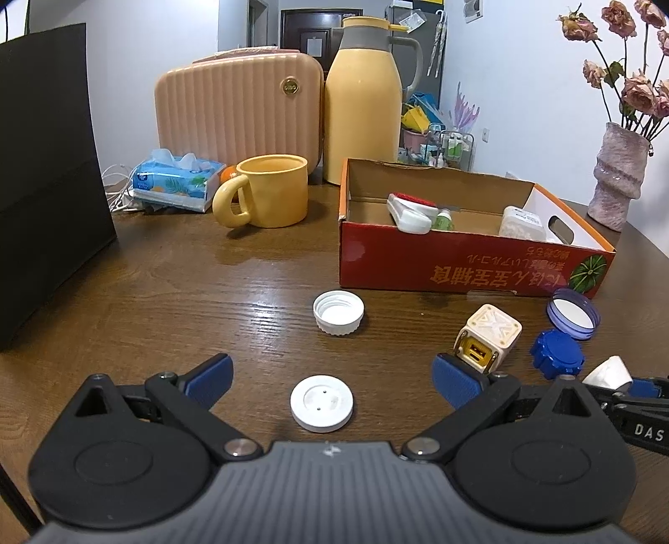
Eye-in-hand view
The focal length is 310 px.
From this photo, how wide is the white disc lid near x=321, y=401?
I'd put it at 0.040 m.

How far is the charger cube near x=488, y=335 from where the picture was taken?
0.207 m, roughly.

